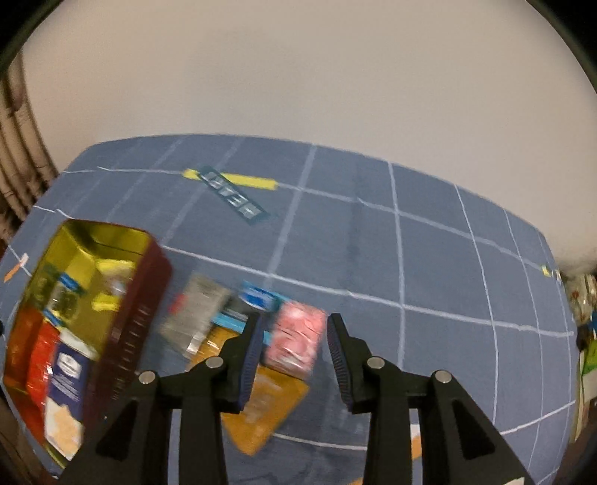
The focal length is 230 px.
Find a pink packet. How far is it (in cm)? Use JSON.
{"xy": [294, 340], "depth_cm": 14.5}
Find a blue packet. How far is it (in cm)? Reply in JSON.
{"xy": [261, 296], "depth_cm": 16.4}
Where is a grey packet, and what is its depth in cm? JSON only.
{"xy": [197, 309], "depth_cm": 15.2}
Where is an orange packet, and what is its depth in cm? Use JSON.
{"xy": [261, 410], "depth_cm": 11.9}
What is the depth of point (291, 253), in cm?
21.6
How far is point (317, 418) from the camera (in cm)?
13.4
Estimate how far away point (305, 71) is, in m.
0.245
